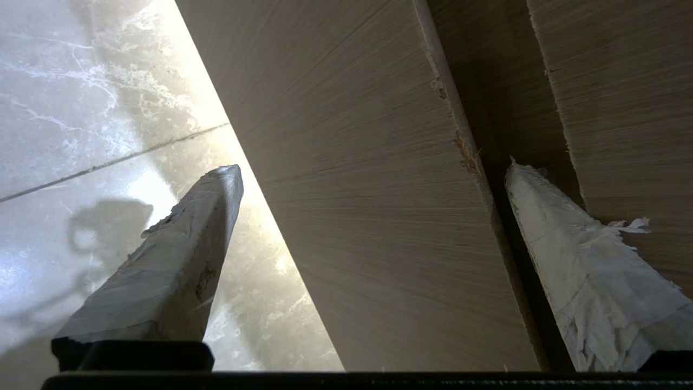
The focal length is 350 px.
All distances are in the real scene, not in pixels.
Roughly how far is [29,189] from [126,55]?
20.5 centimetres

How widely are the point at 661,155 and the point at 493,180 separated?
0.059m

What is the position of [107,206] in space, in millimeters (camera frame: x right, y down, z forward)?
(-306, 12, 441)

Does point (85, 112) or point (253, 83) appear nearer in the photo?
point (253, 83)

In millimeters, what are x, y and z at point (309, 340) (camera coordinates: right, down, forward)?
(-61, 237, 570)

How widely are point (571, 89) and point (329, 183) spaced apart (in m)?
0.140

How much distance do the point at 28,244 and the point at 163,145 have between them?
18.9cm

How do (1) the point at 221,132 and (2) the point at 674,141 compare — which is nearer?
(2) the point at 674,141

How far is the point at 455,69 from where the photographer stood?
0.423 ft

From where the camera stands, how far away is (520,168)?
0.408 feet

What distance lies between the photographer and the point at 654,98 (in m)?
0.077

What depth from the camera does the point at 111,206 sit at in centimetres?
44.3

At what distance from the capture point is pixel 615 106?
0.273 ft

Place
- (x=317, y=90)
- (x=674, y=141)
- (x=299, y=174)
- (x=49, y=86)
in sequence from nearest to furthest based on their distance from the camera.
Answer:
1. (x=674, y=141)
2. (x=317, y=90)
3. (x=299, y=174)
4. (x=49, y=86)

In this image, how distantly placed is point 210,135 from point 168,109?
2.52 inches

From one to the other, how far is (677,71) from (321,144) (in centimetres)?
15.5

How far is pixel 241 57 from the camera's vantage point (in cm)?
24.1

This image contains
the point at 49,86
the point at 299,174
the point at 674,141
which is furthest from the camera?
the point at 49,86

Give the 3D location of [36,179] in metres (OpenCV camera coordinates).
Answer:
(-0.368, -0.021, 0.408)

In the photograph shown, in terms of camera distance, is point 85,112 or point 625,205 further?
point 85,112

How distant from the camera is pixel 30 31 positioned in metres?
0.414

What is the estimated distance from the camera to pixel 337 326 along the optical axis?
32.2 centimetres

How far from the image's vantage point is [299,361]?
0.562m
